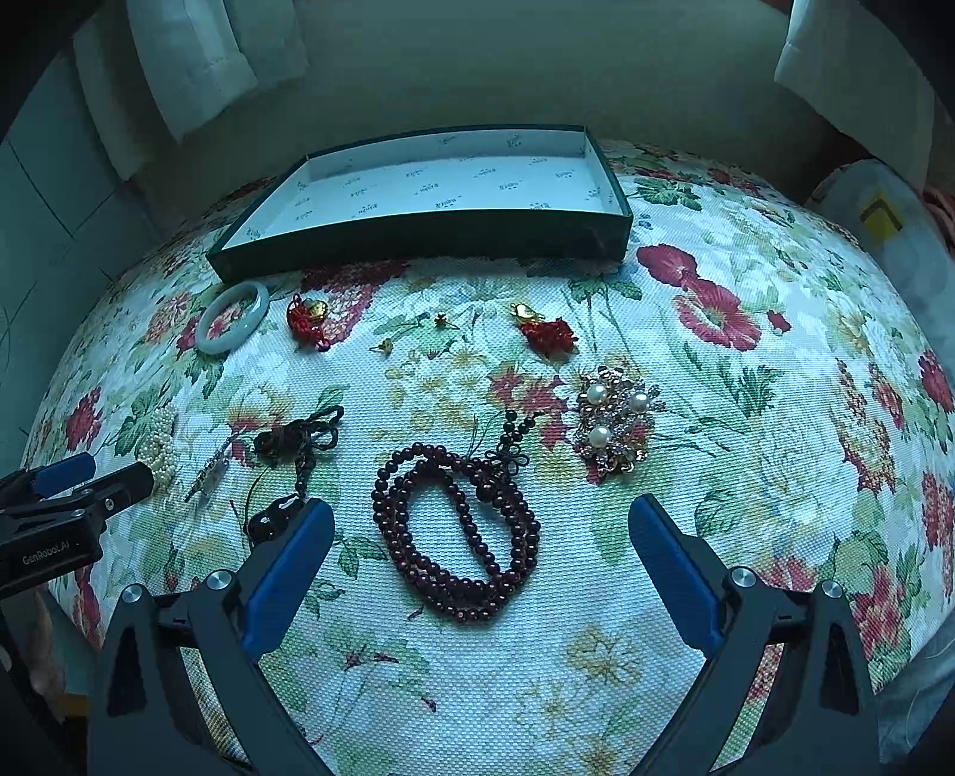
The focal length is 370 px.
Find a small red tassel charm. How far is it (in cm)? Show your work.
Pixel: (548, 338)
Endpoints: (517, 324), (575, 346)
Apparent size = √((575 - 517)² + (346 - 324)²) = 62 px
True size ≈ 3.2 cm
Distance = focal length · true size / apparent size = 370 · 3.2 / 62 = 19.1 cm
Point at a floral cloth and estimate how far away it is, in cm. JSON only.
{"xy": [761, 456], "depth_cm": 14.1}
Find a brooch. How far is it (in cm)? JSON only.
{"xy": [615, 405], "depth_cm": 14.8}
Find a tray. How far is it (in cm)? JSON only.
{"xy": [495, 192], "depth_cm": 28.0}
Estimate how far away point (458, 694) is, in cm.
10.4
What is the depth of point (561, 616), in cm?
11.8
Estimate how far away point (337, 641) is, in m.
0.12
